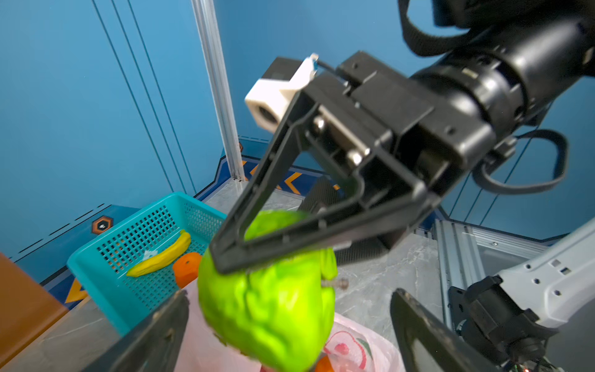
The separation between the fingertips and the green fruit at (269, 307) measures 19 mm.
